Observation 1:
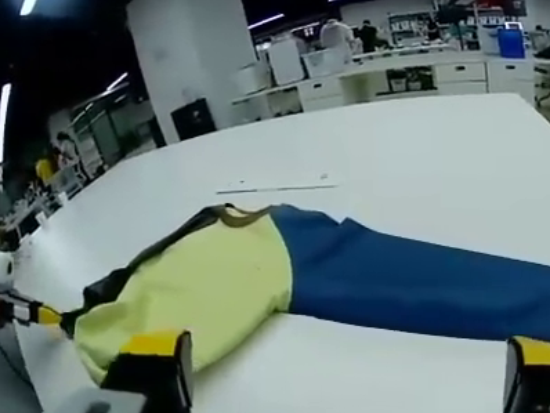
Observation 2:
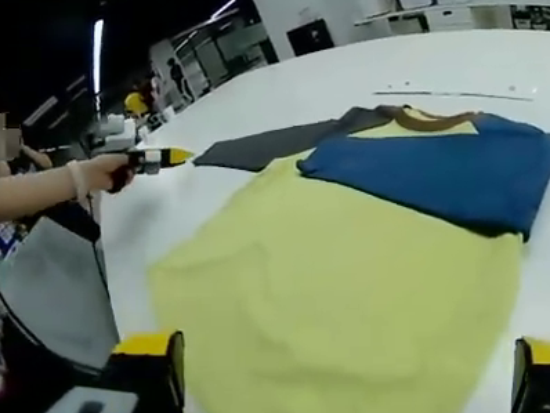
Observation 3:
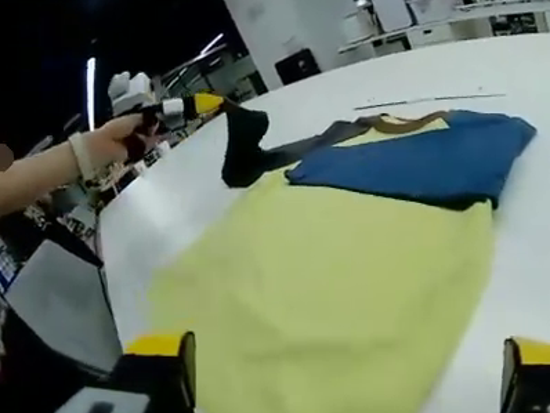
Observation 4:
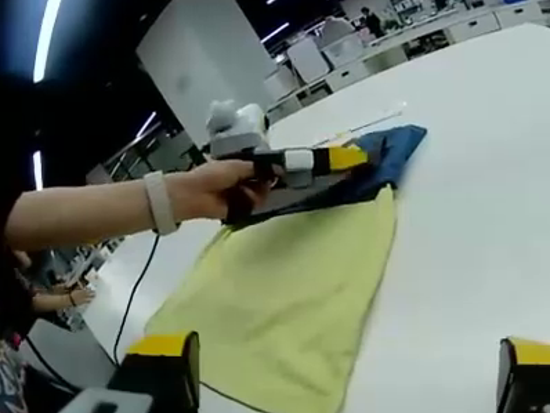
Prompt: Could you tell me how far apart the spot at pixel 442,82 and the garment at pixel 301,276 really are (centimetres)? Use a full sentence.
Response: Between the spot at pixel 442,82 and the garment at pixel 301,276, the distance is 51.0cm.

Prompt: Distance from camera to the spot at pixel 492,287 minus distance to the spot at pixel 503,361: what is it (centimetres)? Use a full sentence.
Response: Relative to the spot at pixel 503,361, the spot at pixel 492,287 is further back by 6.4cm.

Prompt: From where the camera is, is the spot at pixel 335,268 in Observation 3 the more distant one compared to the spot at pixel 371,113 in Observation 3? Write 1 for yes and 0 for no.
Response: 0

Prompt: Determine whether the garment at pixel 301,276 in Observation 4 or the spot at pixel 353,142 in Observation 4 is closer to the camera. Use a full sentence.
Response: Of the garment at pixel 301,276 in Observation 4 and the spot at pixel 353,142 in Observation 4, the camera is closer to the garment at pixel 301,276 in Observation 4.

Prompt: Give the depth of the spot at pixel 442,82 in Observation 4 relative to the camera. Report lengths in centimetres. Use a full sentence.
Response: The camera sees the spot at pixel 442,82 in Observation 4 at a depth of 49.6cm.

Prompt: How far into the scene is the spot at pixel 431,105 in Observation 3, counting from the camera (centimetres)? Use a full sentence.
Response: Along the camera's viewing axis, the spot at pixel 431,105 in Observation 3 is 39.3cm out.

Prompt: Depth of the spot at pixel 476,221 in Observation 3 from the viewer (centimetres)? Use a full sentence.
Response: The distance from the camera to the spot at pixel 476,221 in Observation 3 is 17.3cm.

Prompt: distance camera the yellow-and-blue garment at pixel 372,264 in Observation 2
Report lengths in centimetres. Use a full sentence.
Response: The distance from the camera to the yellow-and-blue garment at pixel 372,264 in Observation 2 is 21.3cm.

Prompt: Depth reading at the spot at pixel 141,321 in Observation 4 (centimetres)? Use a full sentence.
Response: The spot at pixel 141,321 in Observation 4 has a depth from the camera of 44.6cm.

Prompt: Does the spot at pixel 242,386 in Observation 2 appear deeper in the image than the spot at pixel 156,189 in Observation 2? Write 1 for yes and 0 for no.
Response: 0

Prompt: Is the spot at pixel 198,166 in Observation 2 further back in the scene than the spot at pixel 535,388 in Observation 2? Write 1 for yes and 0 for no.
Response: 1

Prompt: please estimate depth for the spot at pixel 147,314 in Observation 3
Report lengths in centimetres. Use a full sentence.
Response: From the lens, the spot at pixel 147,314 in Observation 3 is about 32.6cm away.

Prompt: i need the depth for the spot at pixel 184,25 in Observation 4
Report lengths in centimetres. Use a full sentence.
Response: The spot at pixel 184,25 in Observation 4 appears at a camera distance of 261.7cm.

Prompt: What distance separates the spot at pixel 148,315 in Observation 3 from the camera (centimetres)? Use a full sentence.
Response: The image puts the spot at pixel 148,315 in Observation 3 at a depth of 32.0cm.

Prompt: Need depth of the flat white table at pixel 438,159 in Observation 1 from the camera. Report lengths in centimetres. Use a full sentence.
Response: Relative to the camera, the flat white table at pixel 438,159 in Observation 1 sits at a depth of 44.7cm.

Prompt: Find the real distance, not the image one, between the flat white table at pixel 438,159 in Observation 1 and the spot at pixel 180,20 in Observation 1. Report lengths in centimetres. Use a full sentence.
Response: The flat white table at pixel 438,159 in Observation 1 and the spot at pixel 180,20 in Observation 1 are 304.4cm apart.

